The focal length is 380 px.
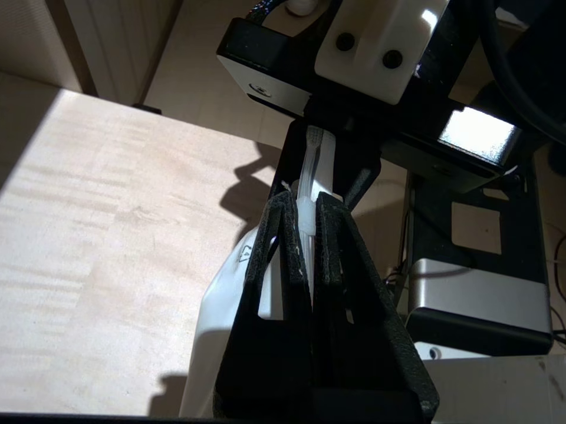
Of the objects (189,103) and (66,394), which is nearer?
(66,394)

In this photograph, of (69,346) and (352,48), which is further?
(69,346)

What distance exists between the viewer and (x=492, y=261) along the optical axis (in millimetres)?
409

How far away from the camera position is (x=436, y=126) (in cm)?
12.4

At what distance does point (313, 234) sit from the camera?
0.110m

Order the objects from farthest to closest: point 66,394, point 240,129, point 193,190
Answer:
point 240,129 > point 193,190 > point 66,394

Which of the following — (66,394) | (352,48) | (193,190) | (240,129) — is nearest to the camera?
(352,48)

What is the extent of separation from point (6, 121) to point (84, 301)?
15.2 centimetres

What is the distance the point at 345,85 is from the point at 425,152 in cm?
3.5

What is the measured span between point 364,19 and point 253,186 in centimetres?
18.4

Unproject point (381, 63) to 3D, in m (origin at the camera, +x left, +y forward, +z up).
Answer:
(-0.030, 0.119, 0.045)

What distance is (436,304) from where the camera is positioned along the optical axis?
0.375 m

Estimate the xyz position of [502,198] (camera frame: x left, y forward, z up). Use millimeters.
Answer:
(-250, 445, 15)

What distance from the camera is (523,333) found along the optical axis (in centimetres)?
37.5

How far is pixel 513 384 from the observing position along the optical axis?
22.0cm

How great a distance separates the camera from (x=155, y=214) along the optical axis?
268 millimetres

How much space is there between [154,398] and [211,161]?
166mm

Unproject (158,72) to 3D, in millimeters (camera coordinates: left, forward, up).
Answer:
(434, 1335, 487)

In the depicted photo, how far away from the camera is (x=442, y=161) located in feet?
0.432

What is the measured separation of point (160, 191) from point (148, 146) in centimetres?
3.9

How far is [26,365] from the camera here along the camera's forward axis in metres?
0.217

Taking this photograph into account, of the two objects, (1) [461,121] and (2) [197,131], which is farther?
(2) [197,131]

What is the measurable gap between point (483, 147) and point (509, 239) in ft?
1.193
